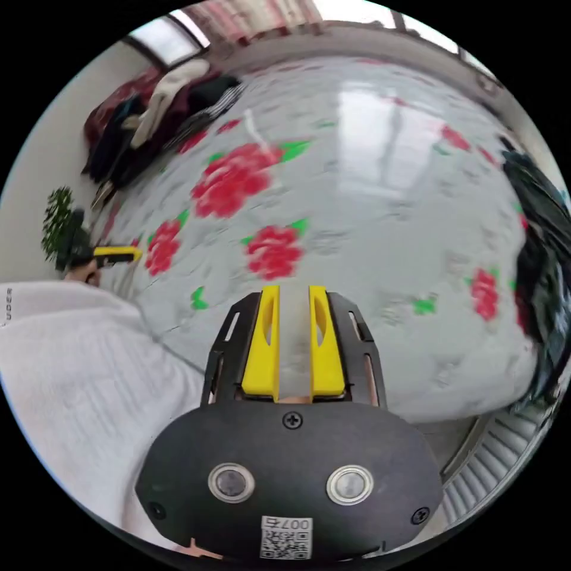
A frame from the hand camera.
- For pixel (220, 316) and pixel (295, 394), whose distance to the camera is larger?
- Pixel (220, 316).
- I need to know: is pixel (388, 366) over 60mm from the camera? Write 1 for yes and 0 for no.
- 1
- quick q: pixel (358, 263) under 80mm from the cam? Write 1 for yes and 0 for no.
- 0
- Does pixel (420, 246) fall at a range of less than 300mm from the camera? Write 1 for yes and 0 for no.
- 1
